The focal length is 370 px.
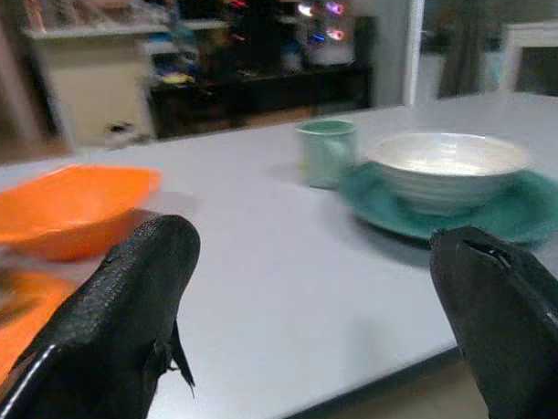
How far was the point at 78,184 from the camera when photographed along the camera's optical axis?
0.452 meters

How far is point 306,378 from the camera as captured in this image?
8.99 inches

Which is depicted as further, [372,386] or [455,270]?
[372,386]

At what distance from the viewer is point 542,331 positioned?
61mm

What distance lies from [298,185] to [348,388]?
0.311 metres

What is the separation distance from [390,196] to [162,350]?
371mm

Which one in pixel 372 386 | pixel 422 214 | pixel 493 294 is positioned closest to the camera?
pixel 493 294

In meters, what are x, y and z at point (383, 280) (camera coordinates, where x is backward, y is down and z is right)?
(-0.304, 0.059, 0.085)

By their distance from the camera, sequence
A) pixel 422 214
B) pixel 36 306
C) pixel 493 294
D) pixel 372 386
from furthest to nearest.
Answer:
pixel 422 214
pixel 36 306
pixel 372 386
pixel 493 294

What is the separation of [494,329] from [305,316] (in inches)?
8.37

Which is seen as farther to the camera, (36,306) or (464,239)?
(36,306)

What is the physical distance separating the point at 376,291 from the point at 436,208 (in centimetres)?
12.6

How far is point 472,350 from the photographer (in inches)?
3.20

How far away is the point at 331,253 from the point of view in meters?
0.345

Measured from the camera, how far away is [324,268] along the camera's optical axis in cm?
32.5

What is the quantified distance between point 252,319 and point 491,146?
12.57 inches

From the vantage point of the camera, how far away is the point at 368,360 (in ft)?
0.775

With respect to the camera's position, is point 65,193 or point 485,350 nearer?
point 485,350

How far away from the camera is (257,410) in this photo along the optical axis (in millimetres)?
212

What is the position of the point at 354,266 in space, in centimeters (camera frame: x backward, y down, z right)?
(-32.4, 5.0, 6.6)

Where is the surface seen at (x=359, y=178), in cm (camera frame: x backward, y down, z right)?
(-42.8, -3.5, 9.3)

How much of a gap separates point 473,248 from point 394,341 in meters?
0.190

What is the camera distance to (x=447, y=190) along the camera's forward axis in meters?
0.338
